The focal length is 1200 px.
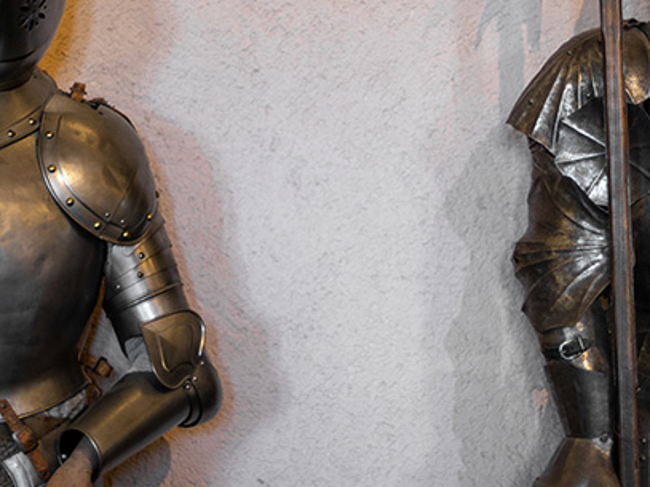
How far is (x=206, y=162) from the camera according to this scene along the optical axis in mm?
2434

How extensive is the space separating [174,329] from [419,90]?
2.49ft

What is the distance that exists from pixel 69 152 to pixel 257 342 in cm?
62

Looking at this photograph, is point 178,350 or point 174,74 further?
point 174,74

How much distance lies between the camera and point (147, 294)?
6.83 ft

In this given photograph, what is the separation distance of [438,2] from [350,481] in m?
0.99

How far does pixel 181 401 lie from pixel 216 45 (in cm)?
77

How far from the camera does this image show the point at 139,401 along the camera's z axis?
2.00 m

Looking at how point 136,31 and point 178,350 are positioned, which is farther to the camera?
point 136,31

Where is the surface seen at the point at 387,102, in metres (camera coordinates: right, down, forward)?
(0.13, -0.29, 2.46)

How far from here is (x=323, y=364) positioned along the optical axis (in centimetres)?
246

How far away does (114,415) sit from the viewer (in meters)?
1.97

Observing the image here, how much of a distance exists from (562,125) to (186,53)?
78cm

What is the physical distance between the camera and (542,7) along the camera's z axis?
2484mm

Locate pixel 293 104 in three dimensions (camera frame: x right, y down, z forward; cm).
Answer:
(-7, -28, 245)

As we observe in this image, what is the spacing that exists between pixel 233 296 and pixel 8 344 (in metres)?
0.57

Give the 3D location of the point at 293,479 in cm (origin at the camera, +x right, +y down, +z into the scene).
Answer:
(-7, 47, 246)

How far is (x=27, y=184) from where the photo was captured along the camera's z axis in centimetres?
201

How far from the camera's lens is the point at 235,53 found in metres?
2.44

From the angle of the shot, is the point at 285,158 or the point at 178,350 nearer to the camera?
the point at 178,350

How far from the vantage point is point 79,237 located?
2036mm
